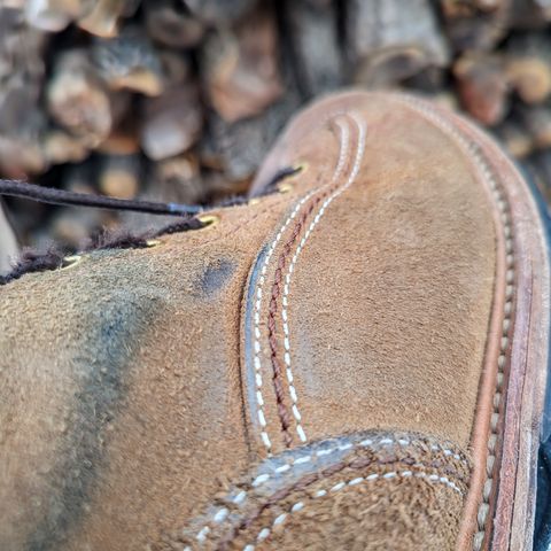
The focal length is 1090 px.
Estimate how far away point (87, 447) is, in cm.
74.7
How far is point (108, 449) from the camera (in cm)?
74.8
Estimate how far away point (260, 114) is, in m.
1.357
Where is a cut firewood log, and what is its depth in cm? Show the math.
Pixel: (242, 68)
Endpoints: (231, 122), (253, 14)
Apparent size = sqrt((253 - 231)**2 + (122 - 14)**2) = 110 px
Physical size ~ 13.0 cm
Distance = focal length * physical size / apparent size = 1090 * 13.0 / 110 = 128.8 cm
